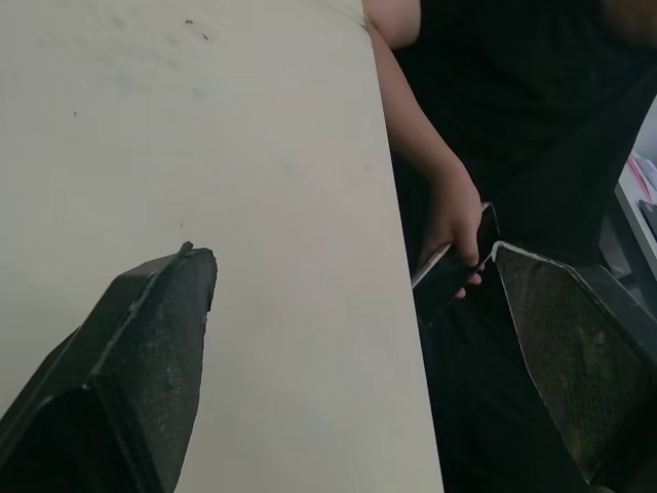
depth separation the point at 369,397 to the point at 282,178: 4.4 centimetres
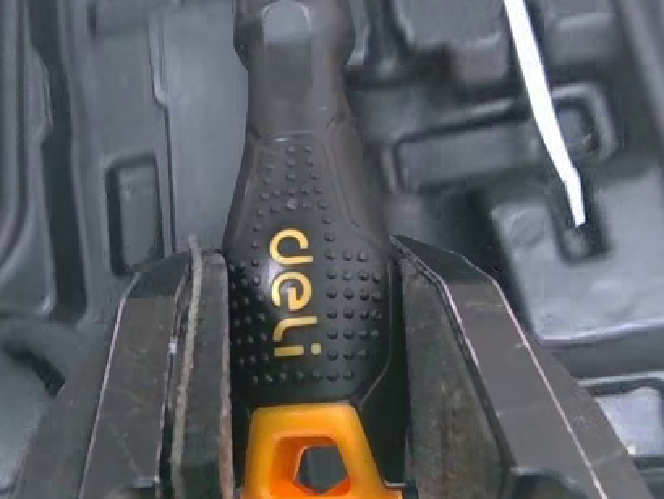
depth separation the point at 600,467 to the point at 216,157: 7.9 centimetres
